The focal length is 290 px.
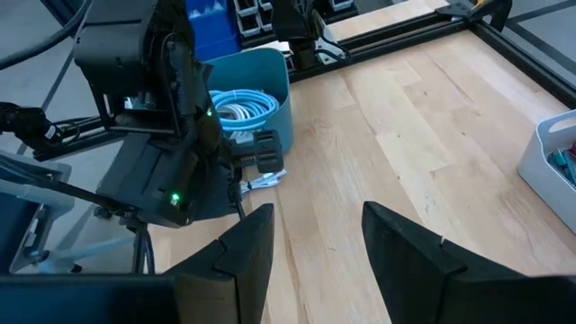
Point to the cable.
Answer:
(259, 182)

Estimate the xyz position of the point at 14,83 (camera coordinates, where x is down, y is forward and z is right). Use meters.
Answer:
(-0.840, 2.975, -2.831)

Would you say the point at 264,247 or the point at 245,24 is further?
the point at 245,24

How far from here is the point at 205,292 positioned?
0.142 feet

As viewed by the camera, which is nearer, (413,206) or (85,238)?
(413,206)

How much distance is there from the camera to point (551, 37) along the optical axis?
1783 mm

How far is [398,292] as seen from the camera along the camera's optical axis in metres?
0.079

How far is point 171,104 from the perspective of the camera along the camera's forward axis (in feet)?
0.717

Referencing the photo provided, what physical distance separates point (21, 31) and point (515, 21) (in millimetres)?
5317

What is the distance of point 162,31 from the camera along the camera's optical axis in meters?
0.209

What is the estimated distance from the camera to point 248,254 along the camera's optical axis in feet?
0.219

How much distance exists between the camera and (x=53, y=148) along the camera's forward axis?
64.8 centimetres

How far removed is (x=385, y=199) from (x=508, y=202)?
0.164 metres

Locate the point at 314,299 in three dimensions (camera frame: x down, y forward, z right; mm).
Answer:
(174, 376, 33)

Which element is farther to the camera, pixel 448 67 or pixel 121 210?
pixel 448 67

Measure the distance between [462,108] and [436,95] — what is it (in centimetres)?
5.1

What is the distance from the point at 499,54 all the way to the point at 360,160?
37.5 centimetres

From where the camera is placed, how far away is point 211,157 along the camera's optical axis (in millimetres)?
300
